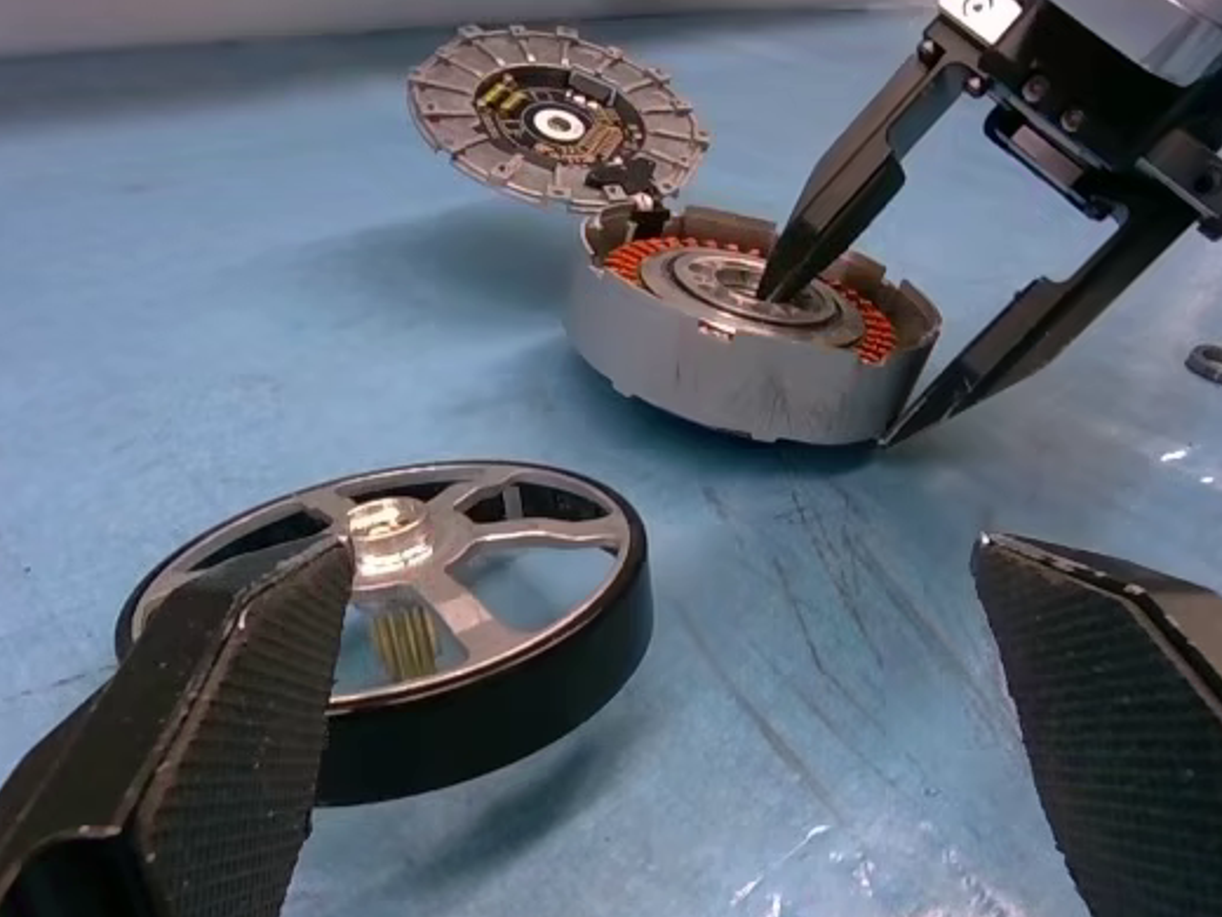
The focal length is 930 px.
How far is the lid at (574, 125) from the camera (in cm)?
28.4
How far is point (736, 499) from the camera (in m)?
0.22
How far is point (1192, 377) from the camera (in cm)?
28.4
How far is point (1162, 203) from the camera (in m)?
0.20
